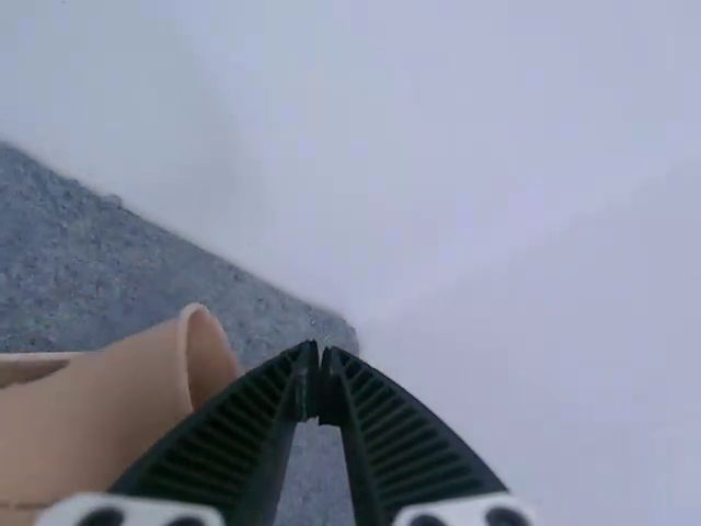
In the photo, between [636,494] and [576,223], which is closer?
[636,494]

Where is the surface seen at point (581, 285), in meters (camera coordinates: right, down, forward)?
(0.207, 0.021, 0.467)

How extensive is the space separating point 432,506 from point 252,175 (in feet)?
1.341

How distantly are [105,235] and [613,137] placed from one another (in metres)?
0.440

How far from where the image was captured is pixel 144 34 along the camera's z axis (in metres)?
0.347

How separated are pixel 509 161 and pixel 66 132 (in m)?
0.378

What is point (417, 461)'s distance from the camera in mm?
89

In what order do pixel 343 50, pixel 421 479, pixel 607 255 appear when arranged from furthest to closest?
pixel 607 255
pixel 343 50
pixel 421 479

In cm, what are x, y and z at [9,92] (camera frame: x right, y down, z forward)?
(-26.2, -12.7, 36.6)

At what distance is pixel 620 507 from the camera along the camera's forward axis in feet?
1.266

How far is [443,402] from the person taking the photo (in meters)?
0.519

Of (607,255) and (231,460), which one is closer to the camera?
(231,460)

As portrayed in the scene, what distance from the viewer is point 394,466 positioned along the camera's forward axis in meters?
0.089

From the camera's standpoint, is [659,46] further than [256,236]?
No

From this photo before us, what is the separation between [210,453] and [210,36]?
0.338 m

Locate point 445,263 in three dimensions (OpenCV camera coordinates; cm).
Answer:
(9.6, 0.0, 56.5)

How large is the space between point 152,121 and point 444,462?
390 mm

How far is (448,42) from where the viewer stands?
1.196 ft

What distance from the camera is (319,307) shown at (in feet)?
1.879

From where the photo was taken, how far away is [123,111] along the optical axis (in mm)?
390

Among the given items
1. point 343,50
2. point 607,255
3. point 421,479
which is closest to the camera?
point 421,479

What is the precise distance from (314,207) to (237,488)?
42.1 cm

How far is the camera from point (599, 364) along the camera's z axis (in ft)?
1.419
